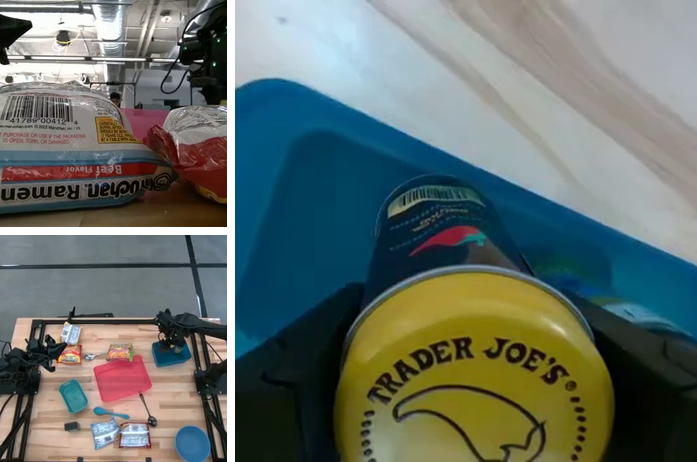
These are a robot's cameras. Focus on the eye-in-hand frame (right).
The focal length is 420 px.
In the gripper's frame, what is the left/right and up/down move toward the blue tray at pixel column 251, row 193? Tell me briefly.
8.5 cm left and 0.7 cm up.

Distance the end effector must still advance to draw level with the blue tray at pixel column 251, row 193? Tell me briefly.
Estimated 8.4 cm.

The yellow-lidded jar at pixel column 471, row 366: nearer than 3 cm to the end effector's fingertips? (yes/no)
no

